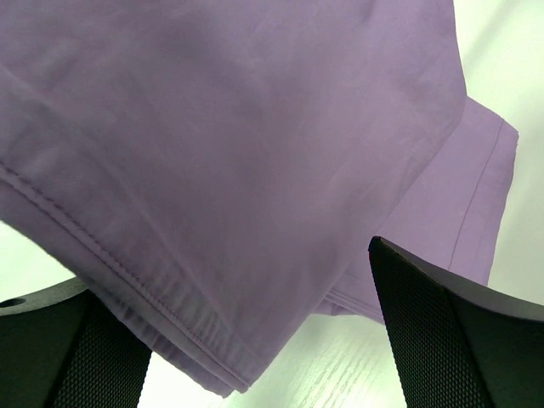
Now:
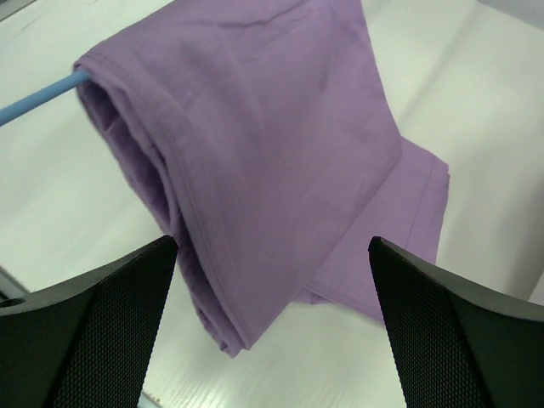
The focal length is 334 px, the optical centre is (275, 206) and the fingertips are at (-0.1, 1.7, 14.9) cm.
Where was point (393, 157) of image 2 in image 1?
[453, 122]
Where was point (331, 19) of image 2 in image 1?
out of view
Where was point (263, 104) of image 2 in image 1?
[264, 52]
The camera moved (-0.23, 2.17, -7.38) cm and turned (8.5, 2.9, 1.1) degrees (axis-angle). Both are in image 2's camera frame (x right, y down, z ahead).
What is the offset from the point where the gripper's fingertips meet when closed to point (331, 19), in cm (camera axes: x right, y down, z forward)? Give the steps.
In image 1: out of view, so can't triangulate
Depth by eye ≈ 25.5 cm
Right of the camera = (x - centre x) * depth / focal length = (331 - 275) * 25.5 / 334 = 4.3 cm
Down from the camera = (y - centre y) * depth / focal length = (19 - 206) * 25.5 / 334 = -14.3 cm
From the fingertips = (right, down, depth) - fingertips = (4.3, -14.3, 25.5) - (-0.1, 1.7, 14.9) = (4.4, -16.0, 10.6) cm
Between the fingers? no
